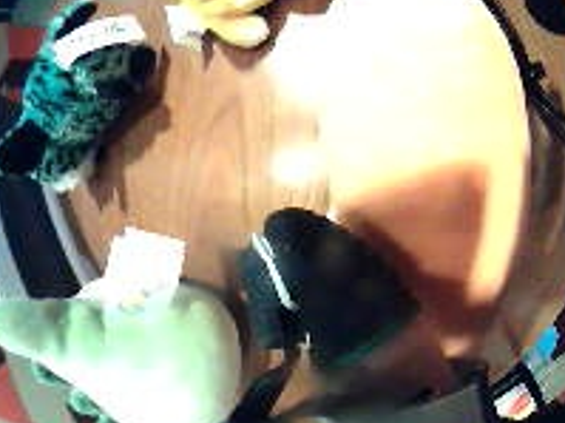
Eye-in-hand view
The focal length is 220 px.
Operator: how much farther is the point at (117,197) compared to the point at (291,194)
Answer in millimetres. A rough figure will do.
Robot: 47
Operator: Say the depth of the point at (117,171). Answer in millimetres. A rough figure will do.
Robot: 159
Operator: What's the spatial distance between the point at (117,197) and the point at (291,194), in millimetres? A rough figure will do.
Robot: 158
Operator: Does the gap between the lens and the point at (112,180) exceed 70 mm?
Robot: Yes.
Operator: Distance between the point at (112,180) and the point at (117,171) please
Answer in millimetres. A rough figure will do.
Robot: 13
